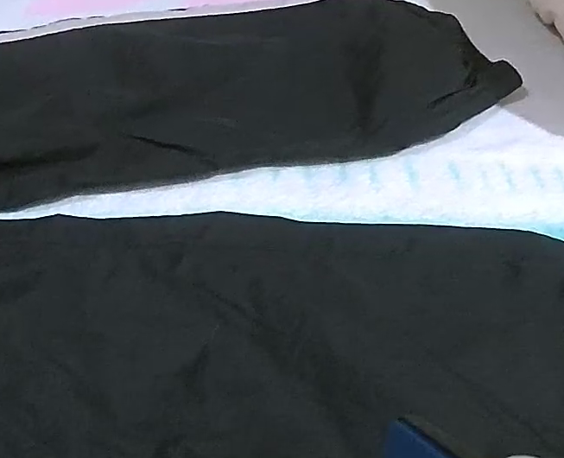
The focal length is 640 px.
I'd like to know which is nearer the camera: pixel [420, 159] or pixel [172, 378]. Pixel [172, 378] is closest.
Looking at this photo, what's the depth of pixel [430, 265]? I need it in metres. Its depth is about 0.302 meters.
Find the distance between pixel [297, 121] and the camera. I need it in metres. I'd estimate 0.369 meters.
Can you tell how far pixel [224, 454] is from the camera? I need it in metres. Looks like 0.229 meters.
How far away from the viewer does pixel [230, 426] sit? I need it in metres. Pixel [230, 426] sits about 0.238 meters away.
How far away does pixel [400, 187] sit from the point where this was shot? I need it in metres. The depth is 0.359 meters.
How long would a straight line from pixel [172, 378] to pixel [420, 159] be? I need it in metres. I get 0.207 meters.
